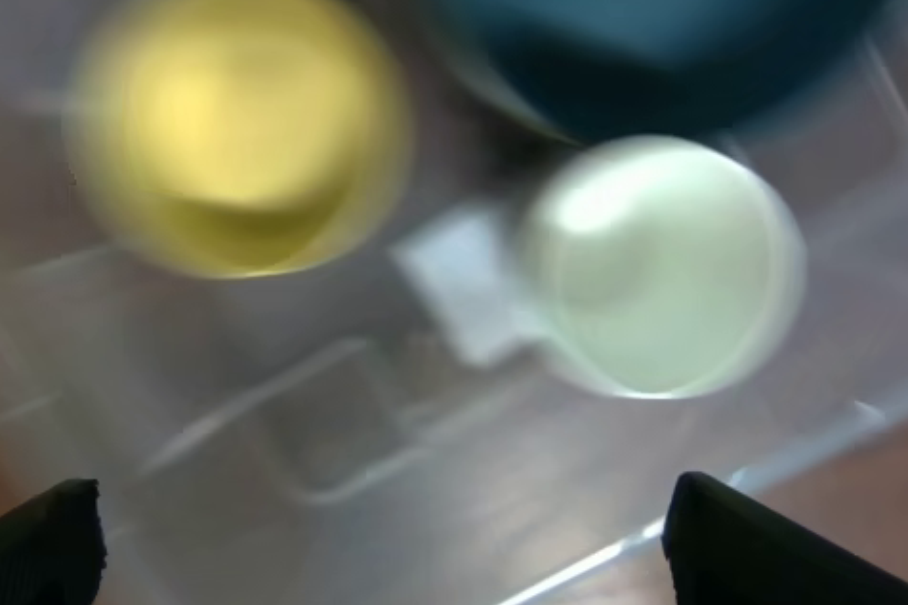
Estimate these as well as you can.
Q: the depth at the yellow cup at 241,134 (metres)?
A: 0.278 m
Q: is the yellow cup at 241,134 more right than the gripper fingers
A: no
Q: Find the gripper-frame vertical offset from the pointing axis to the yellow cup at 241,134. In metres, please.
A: up: 0.013 m
